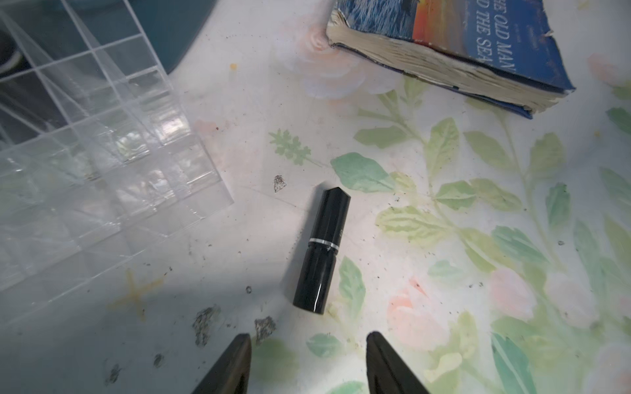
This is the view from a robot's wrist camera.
how much left or right till im lined up with the blue book
Tell me briefly.
Answer: 142 mm right.
wrist view, fingers at the blue book, up or down? Tell me briefly.
Answer: Up from the camera's view.
How far does the TCP still need to travel forward to reach the level of the blue book? Tell me briefly.
Answer: Close to 160 mm.
